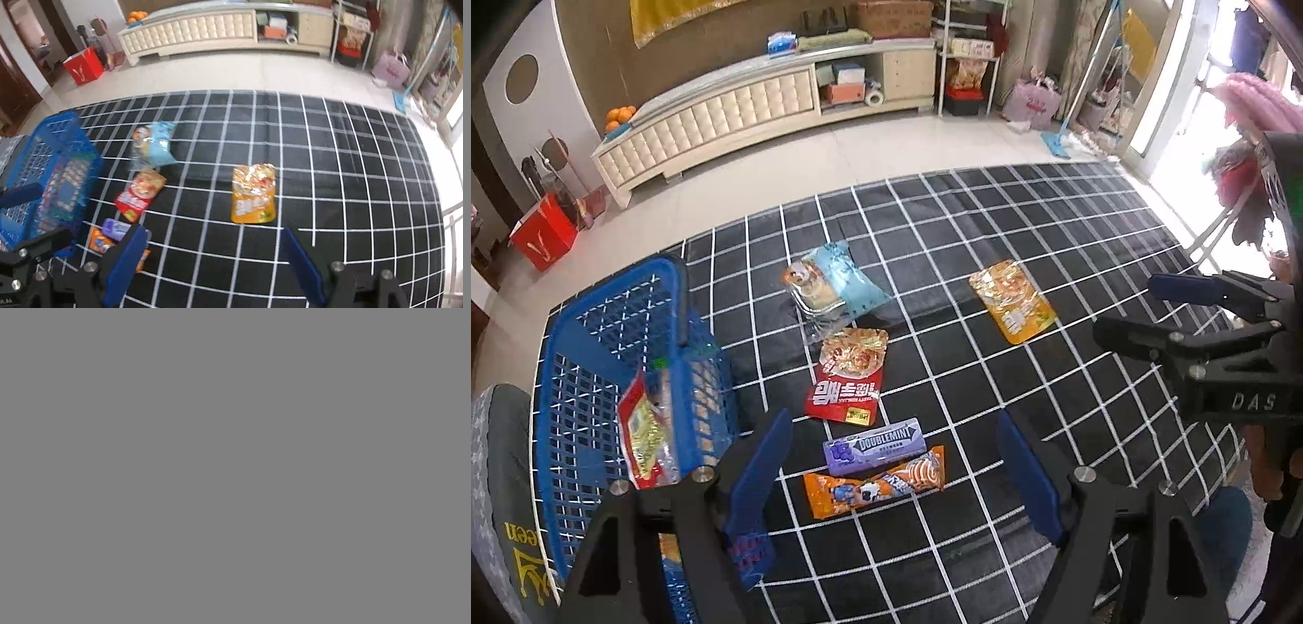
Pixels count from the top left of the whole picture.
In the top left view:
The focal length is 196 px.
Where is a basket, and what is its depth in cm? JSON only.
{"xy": [49, 160], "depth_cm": 21.4}
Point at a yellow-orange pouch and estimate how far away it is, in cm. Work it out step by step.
Pixel: (254, 194)
Edges: (232, 193), (275, 193)
Apparent size = 275 - 232 = 43 px
True size ≈ 6.3 cm
Distance from the camera = focal length × true size / apparent size = 196 × 6.3 / 43 = 28.7 cm
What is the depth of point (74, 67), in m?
1.45
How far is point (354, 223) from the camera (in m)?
0.23
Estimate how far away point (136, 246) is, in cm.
9.5
